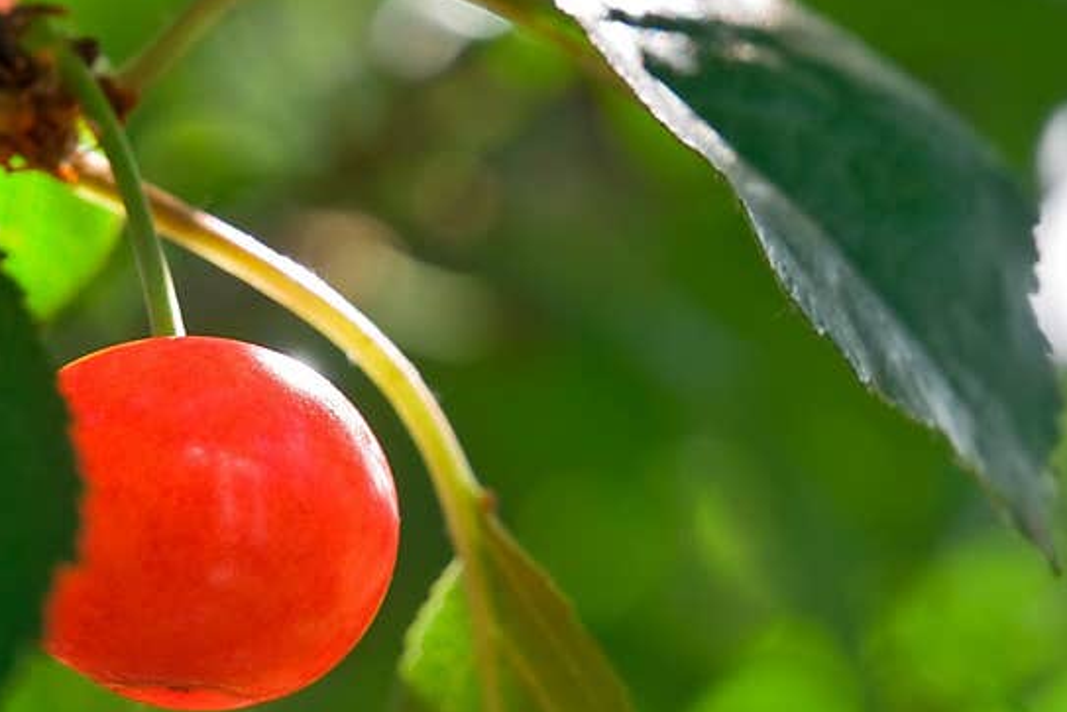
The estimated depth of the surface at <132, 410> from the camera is 13.6 cm.
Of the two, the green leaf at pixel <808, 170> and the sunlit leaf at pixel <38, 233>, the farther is the sunlit leaf.
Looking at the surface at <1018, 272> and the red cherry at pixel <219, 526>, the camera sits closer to the red cherry at pixel <219, 526>.
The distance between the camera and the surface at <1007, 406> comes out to 15.8 cm.
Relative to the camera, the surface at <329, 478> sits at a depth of 13.9 cm.
